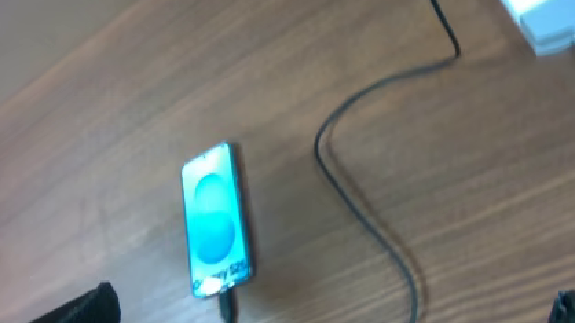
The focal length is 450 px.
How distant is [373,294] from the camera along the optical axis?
347 mm

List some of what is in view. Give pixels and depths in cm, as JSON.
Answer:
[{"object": "phone", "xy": [215, 221], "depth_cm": 45.0}]

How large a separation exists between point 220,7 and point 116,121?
204mm

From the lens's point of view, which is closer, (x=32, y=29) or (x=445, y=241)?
(x=445, y=241)

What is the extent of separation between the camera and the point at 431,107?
37.2cm

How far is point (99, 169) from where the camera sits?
0.597 metres

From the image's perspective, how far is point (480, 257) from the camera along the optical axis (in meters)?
0.312

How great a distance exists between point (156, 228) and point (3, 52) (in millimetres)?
443

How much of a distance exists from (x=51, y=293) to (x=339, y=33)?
45.2 cm

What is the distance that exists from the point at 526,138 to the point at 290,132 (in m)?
0.217

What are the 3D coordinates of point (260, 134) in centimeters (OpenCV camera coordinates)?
(-2.6, -2.9, 46.8)

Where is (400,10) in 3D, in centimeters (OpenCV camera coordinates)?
(11.2, -14.9, 42.4)

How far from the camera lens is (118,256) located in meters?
0.521

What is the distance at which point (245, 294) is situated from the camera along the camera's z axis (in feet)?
1.351

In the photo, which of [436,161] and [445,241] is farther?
[436,161]

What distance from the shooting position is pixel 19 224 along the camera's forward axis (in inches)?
25.68

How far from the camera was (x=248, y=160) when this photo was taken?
46.4 cm

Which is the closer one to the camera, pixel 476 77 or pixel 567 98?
pixel 567 98
